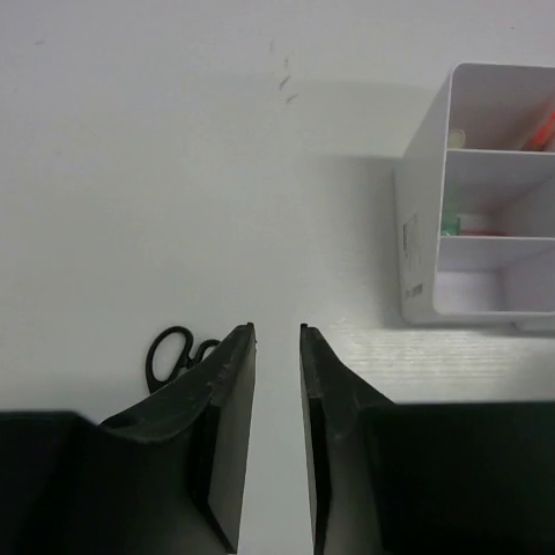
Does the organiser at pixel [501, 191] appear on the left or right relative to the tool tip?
Right

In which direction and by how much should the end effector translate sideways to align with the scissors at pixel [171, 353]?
Left: 9.0 cm

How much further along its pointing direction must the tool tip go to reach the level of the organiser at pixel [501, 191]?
~18.9 cm

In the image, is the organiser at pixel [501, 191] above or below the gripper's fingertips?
Above

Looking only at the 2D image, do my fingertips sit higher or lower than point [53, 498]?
Higher

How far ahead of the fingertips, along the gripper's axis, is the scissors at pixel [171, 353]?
~10.1 cm

